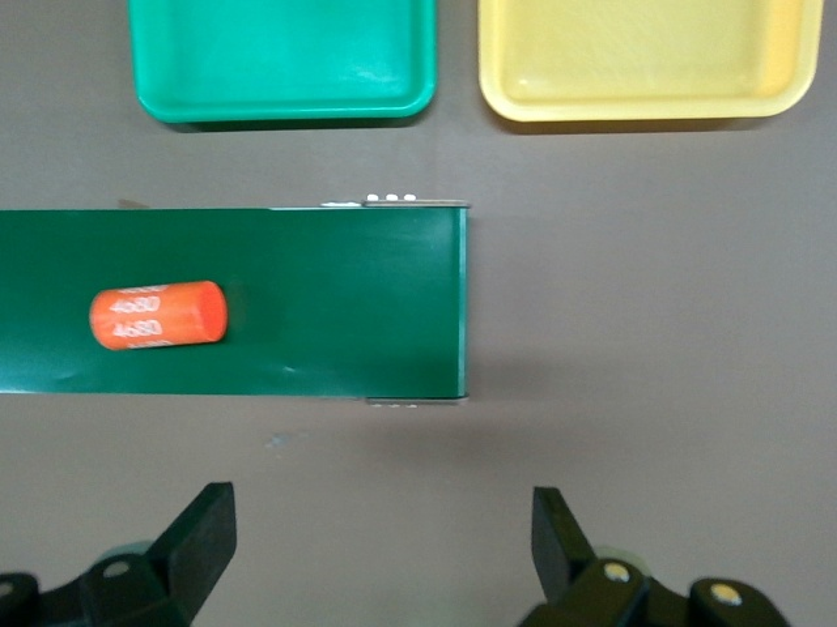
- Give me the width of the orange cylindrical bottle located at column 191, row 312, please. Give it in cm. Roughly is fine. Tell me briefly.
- Best guess: 4 centimeters.
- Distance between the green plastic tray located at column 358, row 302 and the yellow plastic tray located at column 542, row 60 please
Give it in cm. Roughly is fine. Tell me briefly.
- About 26 centimeters apart.
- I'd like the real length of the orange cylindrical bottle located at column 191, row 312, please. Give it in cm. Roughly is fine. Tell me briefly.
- It's 10 centimeters long.
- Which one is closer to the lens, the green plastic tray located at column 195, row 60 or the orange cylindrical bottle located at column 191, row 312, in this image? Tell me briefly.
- The orange cylindrical bottle is nearer.
